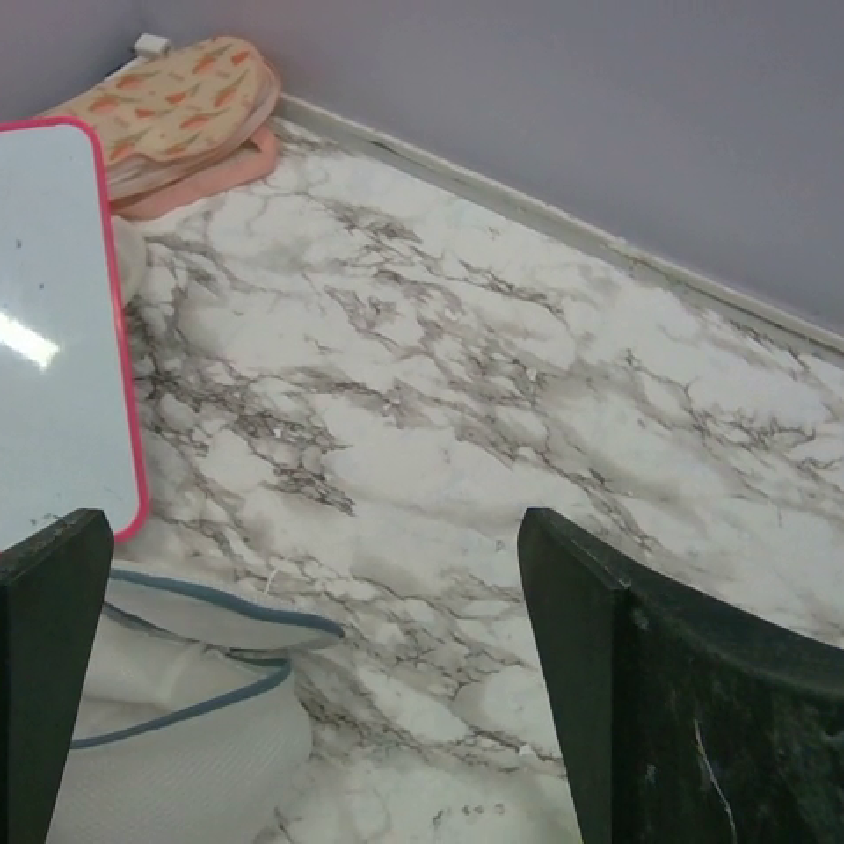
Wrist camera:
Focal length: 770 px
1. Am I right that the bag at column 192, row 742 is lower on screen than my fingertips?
yes
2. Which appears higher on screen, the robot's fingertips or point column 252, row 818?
the robot's fingertips
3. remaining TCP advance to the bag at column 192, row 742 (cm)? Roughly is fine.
6 cm
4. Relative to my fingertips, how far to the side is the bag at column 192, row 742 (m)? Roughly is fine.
left 0.08 m
